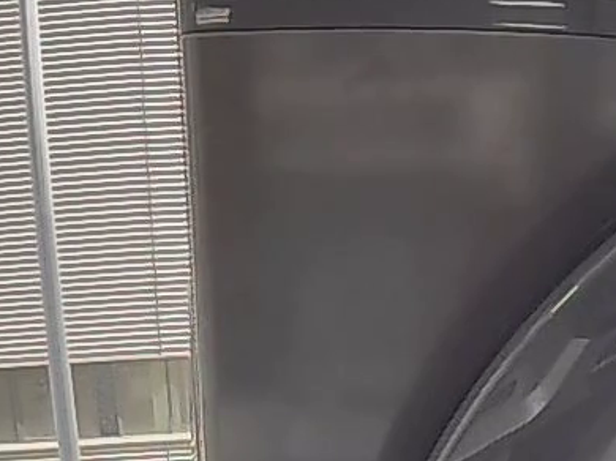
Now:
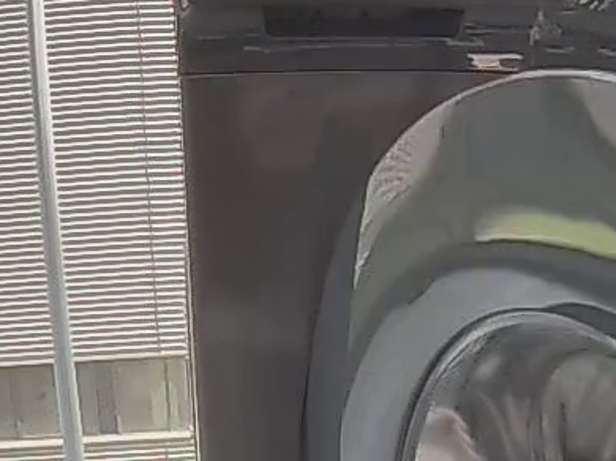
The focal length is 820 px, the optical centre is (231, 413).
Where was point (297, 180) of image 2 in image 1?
[386, 214]
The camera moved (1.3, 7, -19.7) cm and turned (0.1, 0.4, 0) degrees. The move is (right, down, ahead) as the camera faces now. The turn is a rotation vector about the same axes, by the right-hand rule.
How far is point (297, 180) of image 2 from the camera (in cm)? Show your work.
Same point in image 1: (386, 214)
Lens distortion: small
Without the rotation = (386, 214) rotated by (-0.1, -0.4, 0) degrees = (380, 216)
Disparity in x = 380 − 297 = 83 px
Pixels from centre = 380 − 231 = 149 px
Depth = (focal length × move right − pixels from centre × move ahead) / disparity = (820 × 1.3 − 149 × (-19.7)) / 83 = (1066 − (-2935.3)) / 83 = 4001.3 / 83 = 48.2 cm
